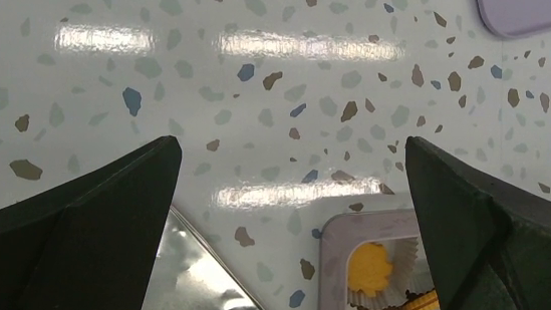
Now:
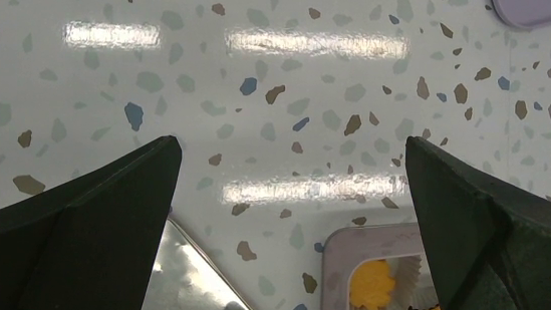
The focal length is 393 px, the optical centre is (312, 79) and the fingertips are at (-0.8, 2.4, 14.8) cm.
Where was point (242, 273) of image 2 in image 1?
[240, 259]
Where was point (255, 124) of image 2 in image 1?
[253, 110]
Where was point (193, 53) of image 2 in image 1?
[191, 39]
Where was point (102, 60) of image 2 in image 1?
[100, 45]
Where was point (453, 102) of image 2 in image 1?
[447, 90]
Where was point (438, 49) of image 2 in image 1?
[432, 37]
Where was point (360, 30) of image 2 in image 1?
[356, 18]
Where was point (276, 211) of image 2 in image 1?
[274, 196]
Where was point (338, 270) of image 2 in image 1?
[336, 255]
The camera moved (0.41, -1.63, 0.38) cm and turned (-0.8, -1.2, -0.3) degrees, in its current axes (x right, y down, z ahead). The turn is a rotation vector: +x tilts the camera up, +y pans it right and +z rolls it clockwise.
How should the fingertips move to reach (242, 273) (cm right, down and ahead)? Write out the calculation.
Match in image 1: (240, 259)
Lens distortion: small
Without the rotation = (240, 259) rotated by (0.8, 1.2, 0.3) degrees = (248, 251)
Disparity in y = 251 - 273 = -22 px
Pixels from centre = 251 - 79 = 172 px
Depth = (focal length × move down - pixels from centre × move ahead) / disparity = (393 × (-1.63) - 172 × 0.38) / (-22) = (-640.59 - 65.36) / (-22) = -705.95 / (-22) = 32.1 cm
Right of the camera ≈ -5.8 cm
Down from the camera ≈ 16.0 cm
From the fingertips = (right, down, depth) - fingertips = (-5.8, 16.0, 32.1) - (-0.8, 2.4, 14.8) = (-5.0, 13.6, 17.3) cm
If I closed now, would that point be between the fingertips? no
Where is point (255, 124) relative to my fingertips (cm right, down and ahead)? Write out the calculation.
Match in image 1: (253, 110)
Lens distortion: small
Without the rotation = (253, 110) rotated by (0.8, 1.2, 0.3) degrees = (261, 104)
Disparity in y = 104 - 124 = -20 px
Pixels from centre = 104 - 79 = 25 px
Depth = (focal length × move down - pixels from centre × move ahead) / disparity = (393 × (-1.63) - 25 × 0.38) / (-20) = (-640.59 - 9.5) / (-20) = -650.09 / (-20) = 32.5 cm
Right of the camera = (x - centre x) × depth / focal length = (255 - 312) × 32.5 / 393 = -4.7 cm
Down from the camera = (y - centre y) × depth / focal length = (124 - 79) × 32.5 / 393 = 3.7 cm
From the fingertips = (right, down, depth) - fingertips = (-4.7, 3.7, 32.5) - (-0.8, 2.4, 14.8) = (-3.9, 1.3, 17.7) cm
If I closed now, would that point be between the fingertips? no
